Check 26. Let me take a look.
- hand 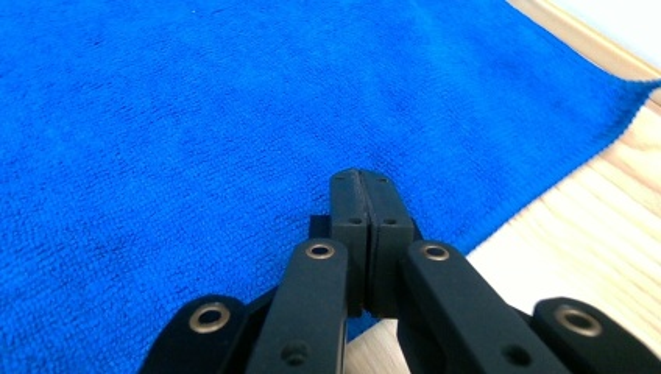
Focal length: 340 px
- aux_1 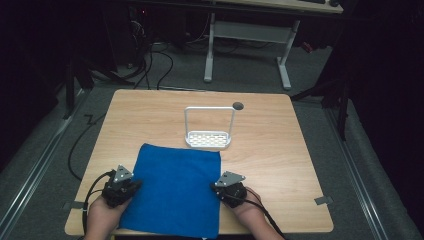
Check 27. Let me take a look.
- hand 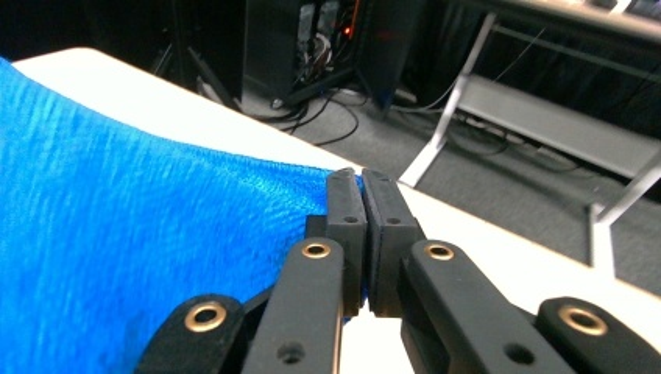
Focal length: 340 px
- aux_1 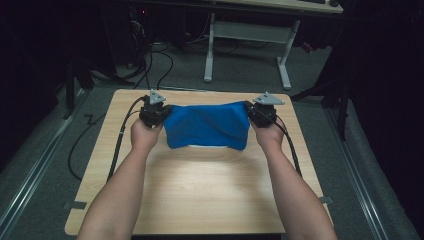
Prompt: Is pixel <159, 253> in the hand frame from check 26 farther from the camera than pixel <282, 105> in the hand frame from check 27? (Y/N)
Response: N

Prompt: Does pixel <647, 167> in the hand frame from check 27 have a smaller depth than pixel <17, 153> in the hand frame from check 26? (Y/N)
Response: N

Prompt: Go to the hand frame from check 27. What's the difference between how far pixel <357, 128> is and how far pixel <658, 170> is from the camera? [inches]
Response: 20 inches

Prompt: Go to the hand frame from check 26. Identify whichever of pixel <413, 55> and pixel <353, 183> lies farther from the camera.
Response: pixel <413, 55>

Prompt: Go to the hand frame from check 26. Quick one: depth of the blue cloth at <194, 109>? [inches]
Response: 5 inches

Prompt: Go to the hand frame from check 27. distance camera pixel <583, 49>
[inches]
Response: 54 inches

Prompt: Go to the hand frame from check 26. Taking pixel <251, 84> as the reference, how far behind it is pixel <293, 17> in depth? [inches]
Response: 1 inch

